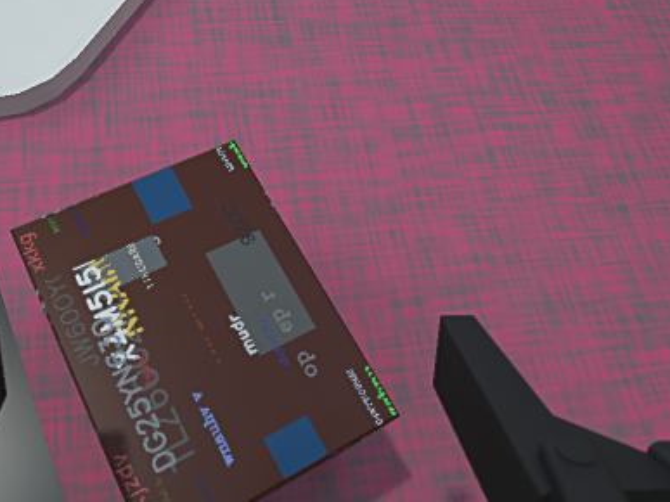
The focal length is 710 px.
Give me the range from the camera to the box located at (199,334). A rough figure will do. Answer: 18 cm.
